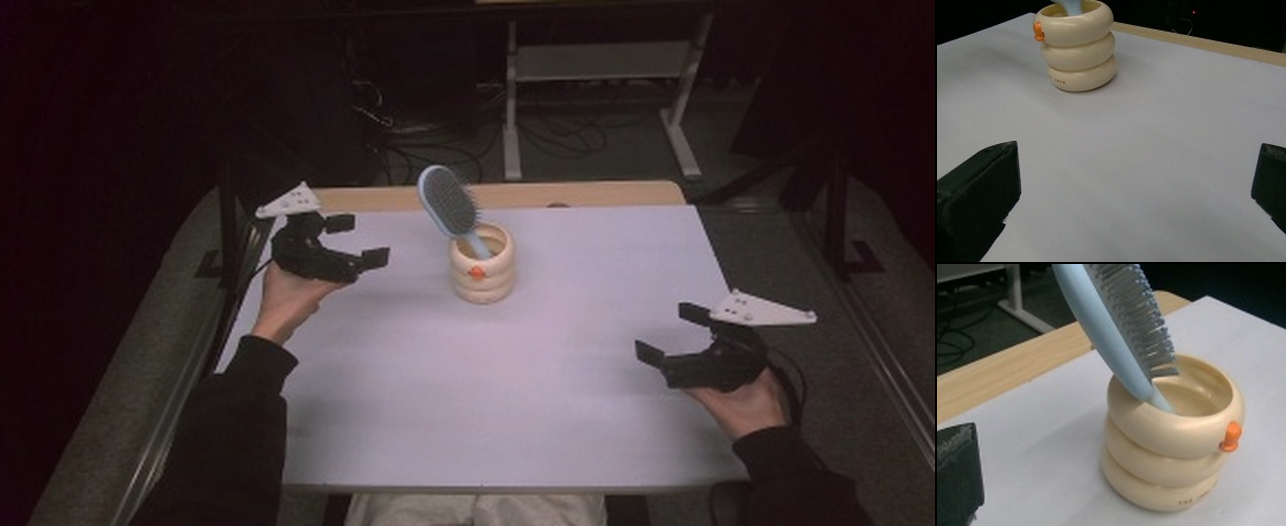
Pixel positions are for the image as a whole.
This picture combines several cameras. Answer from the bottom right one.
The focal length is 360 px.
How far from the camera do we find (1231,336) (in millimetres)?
539

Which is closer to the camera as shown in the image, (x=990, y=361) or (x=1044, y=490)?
(x=1044, y=490)

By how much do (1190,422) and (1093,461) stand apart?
0.124m

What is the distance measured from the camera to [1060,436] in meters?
0.343

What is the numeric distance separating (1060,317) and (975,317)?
42.3cm

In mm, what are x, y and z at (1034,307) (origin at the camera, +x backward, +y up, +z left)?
(-1963, 471, 414)

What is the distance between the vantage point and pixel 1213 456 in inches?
9.83

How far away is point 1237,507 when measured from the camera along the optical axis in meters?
0.298

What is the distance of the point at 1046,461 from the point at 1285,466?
231 millimetres

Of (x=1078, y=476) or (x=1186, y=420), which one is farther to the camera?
(x=1078, y=476)

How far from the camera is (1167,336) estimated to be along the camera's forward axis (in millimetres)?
200

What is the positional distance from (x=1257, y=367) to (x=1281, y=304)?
0.443m

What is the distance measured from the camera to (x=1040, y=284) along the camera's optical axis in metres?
2.195

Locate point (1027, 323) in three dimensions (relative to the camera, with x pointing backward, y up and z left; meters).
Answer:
(-1.789, 0.349, 0.410)

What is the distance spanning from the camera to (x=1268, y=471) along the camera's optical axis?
334mm

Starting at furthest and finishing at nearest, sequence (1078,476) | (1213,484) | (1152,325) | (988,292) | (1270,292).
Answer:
(988,292) → (1270,292) → (1078,476) → (1213,484) → (1152,325)

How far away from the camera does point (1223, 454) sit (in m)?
0.256
